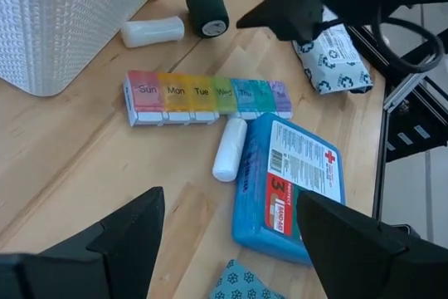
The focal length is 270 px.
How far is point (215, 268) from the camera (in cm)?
26.3
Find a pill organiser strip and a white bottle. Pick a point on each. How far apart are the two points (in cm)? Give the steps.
Pill organiser strip: at (208, 98), depth ≈ 31.2 cm
White bottle: at (229, 149), depth ≈ 29.9 cm
Offset across the image ≈ 6.4 cm
Depth offset = 31.2 − 29.9 = 1.3 cm
Distance = √(offset across the image² + depth offset²) = √(6.4² + 1.3²) = 6.5 cm
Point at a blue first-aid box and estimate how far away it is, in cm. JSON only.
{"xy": [287, 191], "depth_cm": 28.7}
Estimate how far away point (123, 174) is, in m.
0.253
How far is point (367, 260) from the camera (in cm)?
6.6
